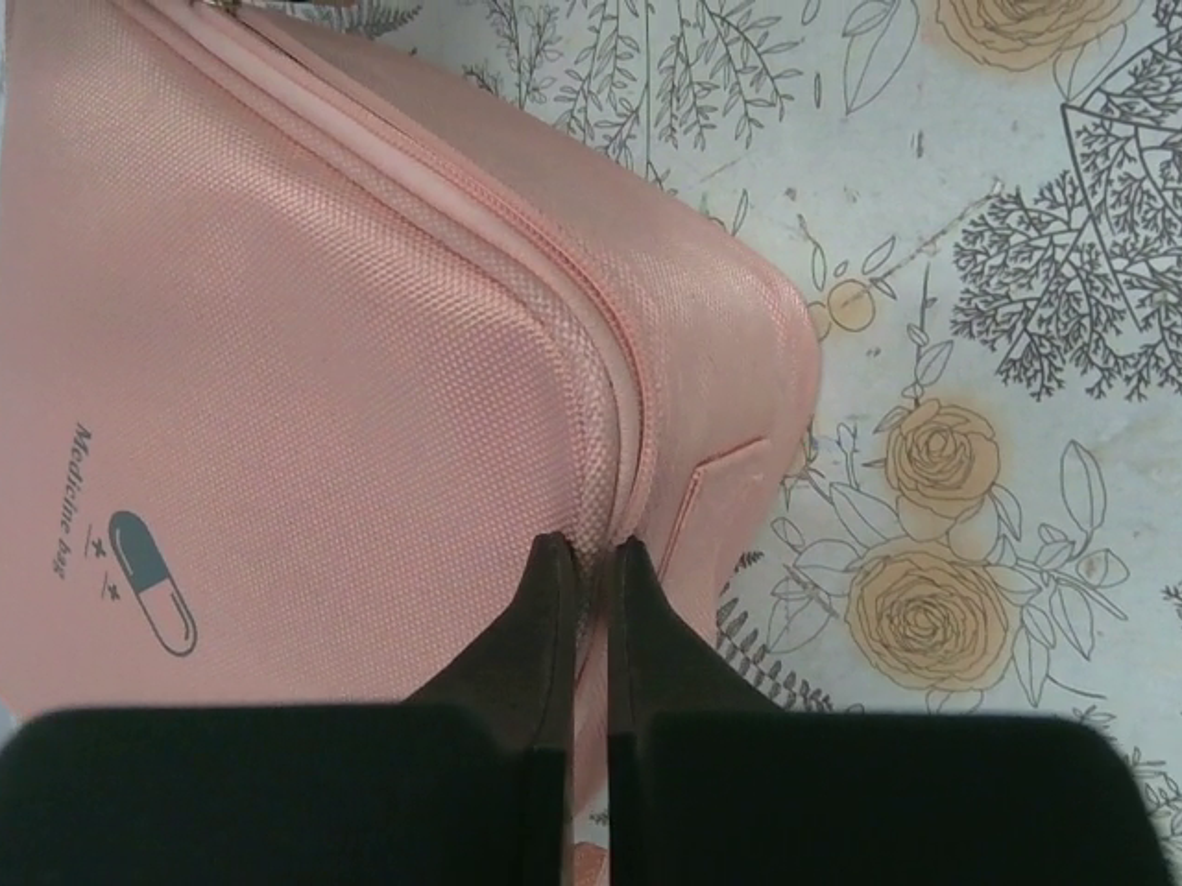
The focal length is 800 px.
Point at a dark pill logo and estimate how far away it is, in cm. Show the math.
Position in the image: (137, 552)
Edge pixels: (116, 512), (187, 654)
Apparent size = √((187 − 116)² + (654 − 512)²) = 159 px
True size ≈ 4.1 cm
Depth = focal length × true size / apparent size = 800 × 4.1 / 159 = 20.6 cm
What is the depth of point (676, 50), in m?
0.207
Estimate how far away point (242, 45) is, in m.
0.156
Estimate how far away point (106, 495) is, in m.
0.203
